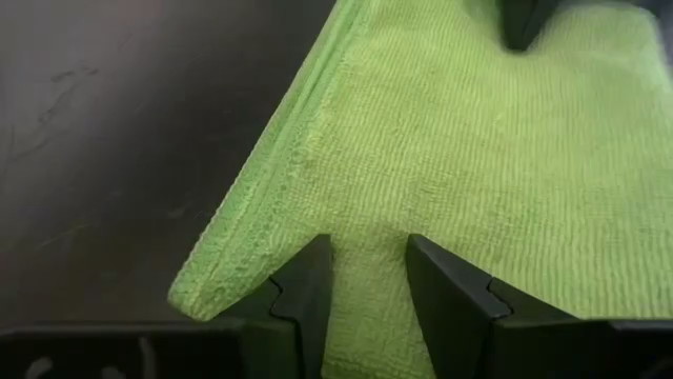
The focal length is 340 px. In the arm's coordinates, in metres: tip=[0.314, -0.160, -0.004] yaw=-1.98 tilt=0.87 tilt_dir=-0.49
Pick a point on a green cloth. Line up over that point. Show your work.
Green cloth: at (494, 151)
Going straight down, the gripper lands at: (368, 257)
Gap right in the picture ~ 0.050 m
Gap up in the picture ~ 0.042 m
Picture right, in the arm's axes = (cos(yaw), sin(yaw)) = (cos(-1.98), sin(-1.98)) = (-0.398, -0.917)
Picture up, in the arm's axes = (-sin(yaw), cos(yaw)) = (0.917, -0.398)
Move = gap right * picture right + gap up * picture up = 0.050 * (-0.398, -0.917) + 0.042 * (0.917, -0.398) = (0.019, -0.063) m
Goal = tip + move = (0.314, -0.160) + (0.019, -0.063) = (0.333, -0.223) m
Distance to move = sqrt(0.019**2 + (-0.063)**2) = 0.066 m
Already lined up (within 0.02 m)? 0.066 >= 0.02, so no
